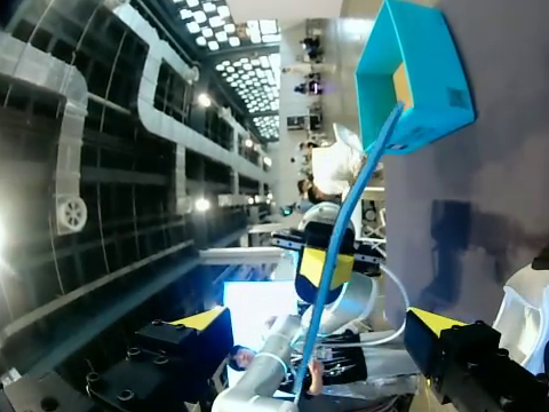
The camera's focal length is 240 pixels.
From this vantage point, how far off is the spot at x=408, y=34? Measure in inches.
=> 12.8 inches.
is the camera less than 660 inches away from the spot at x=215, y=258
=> Yes.
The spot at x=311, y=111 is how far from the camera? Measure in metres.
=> 7.016 metres.
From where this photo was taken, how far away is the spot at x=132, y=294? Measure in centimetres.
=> 450.3 centimetres.
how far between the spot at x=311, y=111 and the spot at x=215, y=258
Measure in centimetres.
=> 522.8 centimetres.
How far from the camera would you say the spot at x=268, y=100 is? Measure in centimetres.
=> 772.6 centimetres.
